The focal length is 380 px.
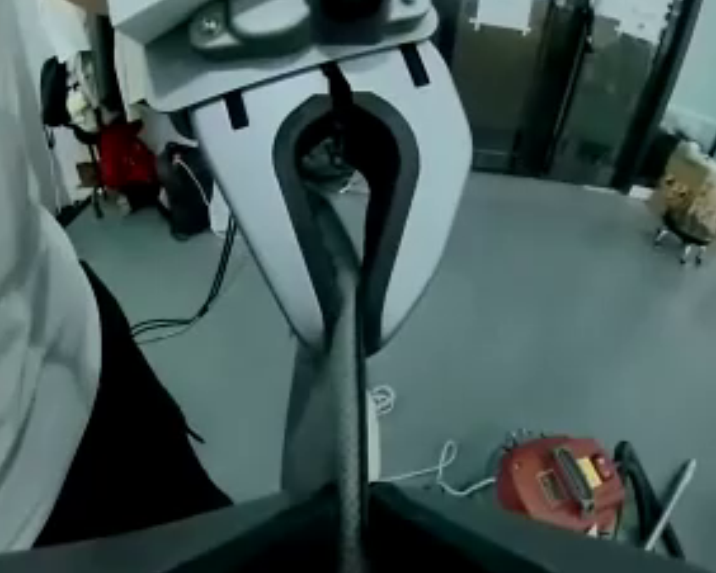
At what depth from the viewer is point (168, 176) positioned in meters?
1.708

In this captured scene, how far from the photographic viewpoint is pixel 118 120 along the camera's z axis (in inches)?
71.14

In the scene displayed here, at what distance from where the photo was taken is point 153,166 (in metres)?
1.990

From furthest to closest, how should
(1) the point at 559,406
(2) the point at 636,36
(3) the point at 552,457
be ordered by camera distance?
(2) the point at 636,36 → (1) the point at 559,406 → (3) the point at 552,457

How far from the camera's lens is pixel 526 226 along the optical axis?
6.877 feet

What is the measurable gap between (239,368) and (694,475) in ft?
5.687

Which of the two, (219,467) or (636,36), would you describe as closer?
(219,467)

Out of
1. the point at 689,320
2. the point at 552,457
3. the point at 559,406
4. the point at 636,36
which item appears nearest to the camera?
the point at 552,457

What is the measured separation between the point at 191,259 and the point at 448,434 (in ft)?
4.532

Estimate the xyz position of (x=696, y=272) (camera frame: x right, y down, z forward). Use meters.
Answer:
(2.050, -0.091, 1.883)

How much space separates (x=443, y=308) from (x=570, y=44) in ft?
6.119

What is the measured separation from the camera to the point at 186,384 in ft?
4.137

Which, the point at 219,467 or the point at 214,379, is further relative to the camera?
the point at 214,379

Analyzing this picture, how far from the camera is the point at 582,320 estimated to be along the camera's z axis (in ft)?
5.157

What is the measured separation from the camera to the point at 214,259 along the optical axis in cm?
176.6

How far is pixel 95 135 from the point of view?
5.980 feet

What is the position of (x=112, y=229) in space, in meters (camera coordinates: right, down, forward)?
(-1.382, -0.327, 1.939)

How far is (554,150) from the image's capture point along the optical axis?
243.5cm

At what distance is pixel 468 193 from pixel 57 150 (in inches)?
106.57

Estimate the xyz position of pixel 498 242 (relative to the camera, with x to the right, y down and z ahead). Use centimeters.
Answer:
(74.9, -23.8, 196.7)

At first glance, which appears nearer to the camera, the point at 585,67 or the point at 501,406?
the point at 501,406

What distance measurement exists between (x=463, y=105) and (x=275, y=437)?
220.9cm

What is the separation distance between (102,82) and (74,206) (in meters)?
0.980
